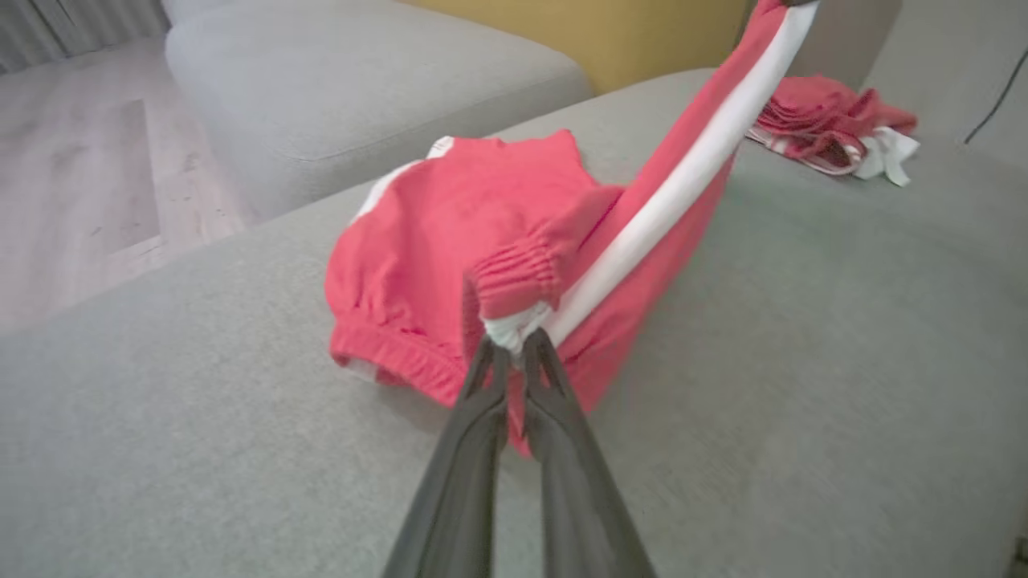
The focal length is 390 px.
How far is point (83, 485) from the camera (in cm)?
17.5
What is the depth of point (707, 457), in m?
0.180
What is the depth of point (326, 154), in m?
0.484
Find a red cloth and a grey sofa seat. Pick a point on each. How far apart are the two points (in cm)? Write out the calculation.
Red cloth: at (815, 113), depth ≈ 32.1 cm
Grey sofa seat: at (812, 424), depth ≈ 19.1 cm
Difference across the image ≈ 24.6 cm
Depth difference = 32.1 - 19.1 = 13.0 cm
Straight-line distance = √(difference across the image² + depth difference²) = √(24.6² + 13.0²) = 27.8 cm
